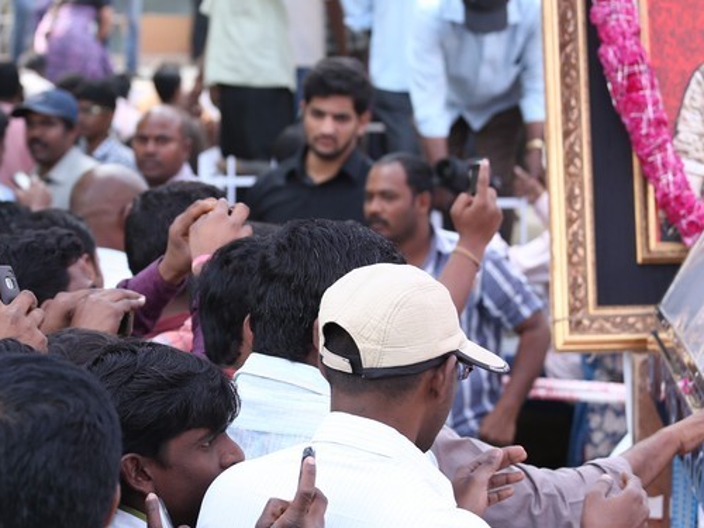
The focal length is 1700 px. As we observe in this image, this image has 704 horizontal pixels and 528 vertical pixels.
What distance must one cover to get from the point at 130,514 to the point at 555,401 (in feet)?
12.2

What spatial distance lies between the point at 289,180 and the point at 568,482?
120 inches

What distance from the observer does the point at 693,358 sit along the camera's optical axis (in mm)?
4439

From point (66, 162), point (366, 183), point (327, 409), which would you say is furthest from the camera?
point (66, 162)

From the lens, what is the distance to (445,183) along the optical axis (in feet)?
21.2

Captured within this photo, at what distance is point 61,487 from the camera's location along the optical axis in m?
2.07

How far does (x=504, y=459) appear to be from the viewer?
307 centimetres

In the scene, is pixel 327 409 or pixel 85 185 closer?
pixel 327 409

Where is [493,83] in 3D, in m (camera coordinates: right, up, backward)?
(0.63, 0.80, -7.63)

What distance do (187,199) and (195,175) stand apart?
3564 mm

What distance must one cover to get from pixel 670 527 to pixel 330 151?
2.04m

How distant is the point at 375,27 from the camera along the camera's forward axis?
847 cm

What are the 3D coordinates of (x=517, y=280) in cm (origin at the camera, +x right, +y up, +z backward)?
(55, -6, -573)

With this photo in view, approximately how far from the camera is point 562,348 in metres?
5.02

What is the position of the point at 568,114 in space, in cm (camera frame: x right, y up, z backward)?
(65, 45, -519)

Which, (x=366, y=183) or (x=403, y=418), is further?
(x=366, y=183)

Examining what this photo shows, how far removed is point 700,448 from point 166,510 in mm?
1721

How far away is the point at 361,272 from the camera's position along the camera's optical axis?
2.70 m

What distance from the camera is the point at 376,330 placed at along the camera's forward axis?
2.61 metres

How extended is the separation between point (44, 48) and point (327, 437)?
962 centimetres

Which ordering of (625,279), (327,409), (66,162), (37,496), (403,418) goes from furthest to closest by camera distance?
(66,162) → (625,279) → (327,409) → (403,418) → (37,496)

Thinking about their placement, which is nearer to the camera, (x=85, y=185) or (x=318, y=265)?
(x=318, y=265)

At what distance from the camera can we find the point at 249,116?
31.7 ft
